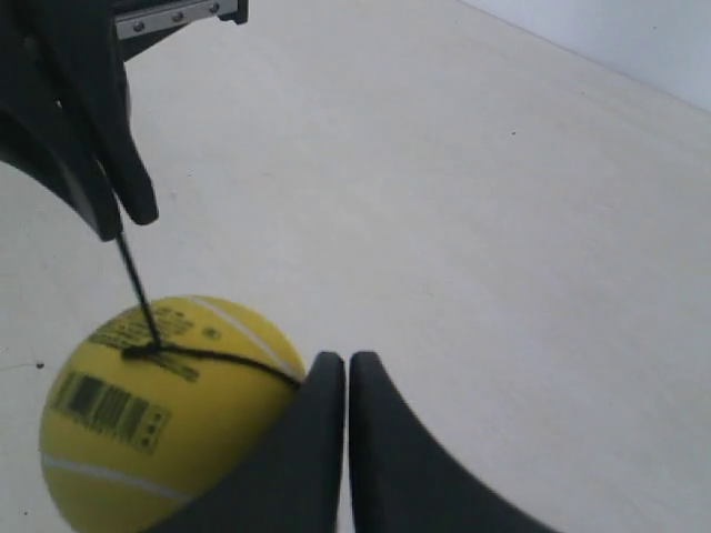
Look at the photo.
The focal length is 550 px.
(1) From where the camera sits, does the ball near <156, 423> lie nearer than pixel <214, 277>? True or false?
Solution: True
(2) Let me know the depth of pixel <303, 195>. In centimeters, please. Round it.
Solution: 39
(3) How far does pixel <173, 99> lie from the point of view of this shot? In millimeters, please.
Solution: 488
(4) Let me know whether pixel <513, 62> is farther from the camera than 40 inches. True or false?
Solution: False
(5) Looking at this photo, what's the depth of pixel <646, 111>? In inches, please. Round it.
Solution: 18
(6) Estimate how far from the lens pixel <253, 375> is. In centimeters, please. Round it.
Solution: 10
